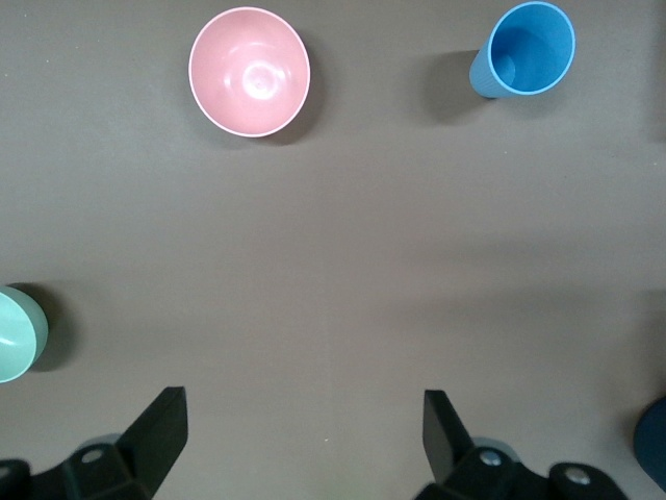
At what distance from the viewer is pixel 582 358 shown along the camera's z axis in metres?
0.55

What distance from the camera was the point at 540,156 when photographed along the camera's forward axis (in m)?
0.50

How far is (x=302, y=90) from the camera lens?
46.2 centimetres

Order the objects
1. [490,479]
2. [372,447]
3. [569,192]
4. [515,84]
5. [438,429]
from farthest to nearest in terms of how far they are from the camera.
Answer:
1. [372,447]
2. [569,192]
3. [515,84]
4. [438,429]
5. [490,479]

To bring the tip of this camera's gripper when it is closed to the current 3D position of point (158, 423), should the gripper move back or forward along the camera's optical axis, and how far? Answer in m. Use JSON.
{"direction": "back", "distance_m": 0.038}

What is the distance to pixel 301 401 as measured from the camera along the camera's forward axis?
0.58 metres

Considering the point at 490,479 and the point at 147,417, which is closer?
the point at 490,479

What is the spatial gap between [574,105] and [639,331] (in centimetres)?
31.7

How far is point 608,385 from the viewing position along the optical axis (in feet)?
1.84

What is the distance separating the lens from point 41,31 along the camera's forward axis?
1.618ft

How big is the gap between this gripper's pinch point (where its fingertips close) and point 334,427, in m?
0.47

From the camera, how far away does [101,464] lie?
102 mm

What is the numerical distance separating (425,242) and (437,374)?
19.0 centimetres

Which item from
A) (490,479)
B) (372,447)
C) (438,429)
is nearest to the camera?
(490,479)

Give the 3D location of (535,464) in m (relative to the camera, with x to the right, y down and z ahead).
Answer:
(0.295, 0.313, 0.589)

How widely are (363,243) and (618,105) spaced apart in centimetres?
35.5

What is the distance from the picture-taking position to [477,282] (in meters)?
0.54

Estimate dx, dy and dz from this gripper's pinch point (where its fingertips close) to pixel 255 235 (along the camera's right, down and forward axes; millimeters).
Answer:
(-95, -81, 371)

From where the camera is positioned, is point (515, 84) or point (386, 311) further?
point (386, 311)

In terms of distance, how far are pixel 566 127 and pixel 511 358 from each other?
312mm

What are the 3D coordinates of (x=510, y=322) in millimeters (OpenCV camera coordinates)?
(238, 96, 547)

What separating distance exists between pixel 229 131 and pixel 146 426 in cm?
40.0

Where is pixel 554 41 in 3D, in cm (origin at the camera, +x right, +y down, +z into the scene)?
(22.1, -21.3, 40.4)

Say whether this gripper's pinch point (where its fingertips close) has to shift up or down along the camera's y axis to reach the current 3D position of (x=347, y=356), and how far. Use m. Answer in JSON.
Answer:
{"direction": "down", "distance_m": 0.087}

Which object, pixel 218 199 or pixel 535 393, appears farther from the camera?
pixel 535 393

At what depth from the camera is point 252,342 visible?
1.850ft

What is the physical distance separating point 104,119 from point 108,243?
0.531ft
